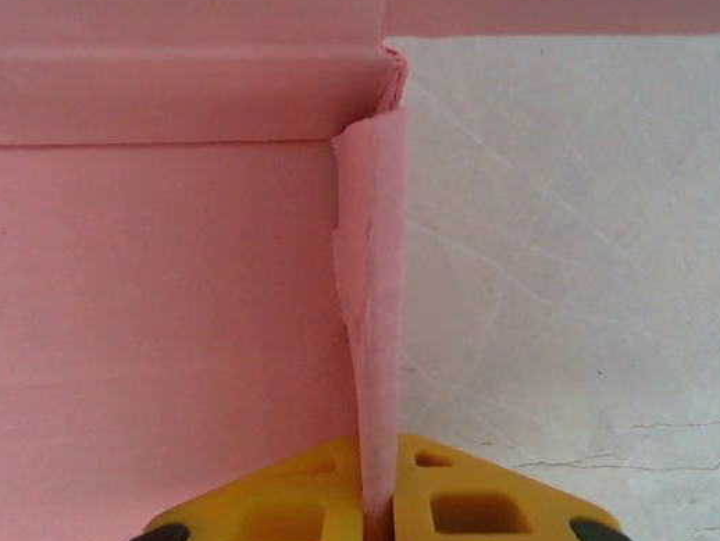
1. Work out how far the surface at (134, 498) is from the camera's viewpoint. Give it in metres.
0.109 meters
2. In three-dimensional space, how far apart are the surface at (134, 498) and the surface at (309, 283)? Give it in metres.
0.055 meters
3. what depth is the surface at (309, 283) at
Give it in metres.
0.106 meters
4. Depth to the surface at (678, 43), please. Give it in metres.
0.107 meters
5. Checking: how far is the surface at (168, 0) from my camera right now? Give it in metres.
0.096 meters
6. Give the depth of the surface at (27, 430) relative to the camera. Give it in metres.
0.104 meters
